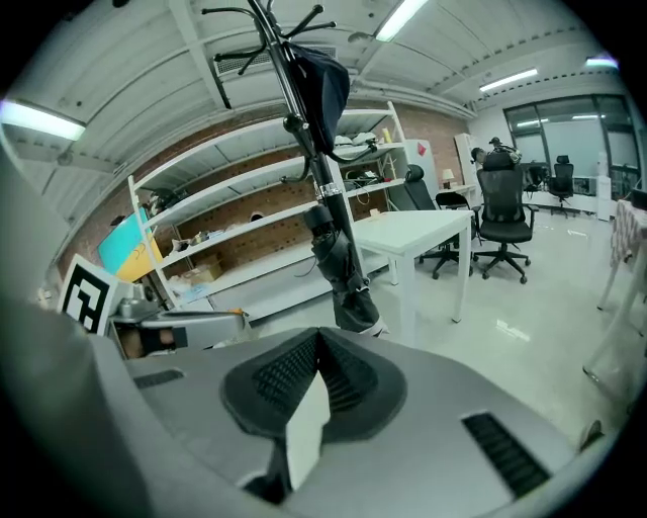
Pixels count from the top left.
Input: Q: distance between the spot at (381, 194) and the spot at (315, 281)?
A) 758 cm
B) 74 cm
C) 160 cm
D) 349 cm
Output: C) 160 cm
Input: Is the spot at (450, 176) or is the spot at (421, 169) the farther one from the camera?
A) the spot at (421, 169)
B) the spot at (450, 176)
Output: B) the spot at (450, 176)
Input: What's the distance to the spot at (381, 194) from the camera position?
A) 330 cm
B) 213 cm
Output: B) 213 cm
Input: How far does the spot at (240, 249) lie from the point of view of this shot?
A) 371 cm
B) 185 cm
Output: B) 185 cm
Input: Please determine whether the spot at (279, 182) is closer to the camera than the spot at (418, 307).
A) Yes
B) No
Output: B) No
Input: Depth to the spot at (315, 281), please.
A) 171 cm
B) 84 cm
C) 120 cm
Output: A) 171 cm
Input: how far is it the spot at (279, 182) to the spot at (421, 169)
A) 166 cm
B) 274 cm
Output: A) 166 cm
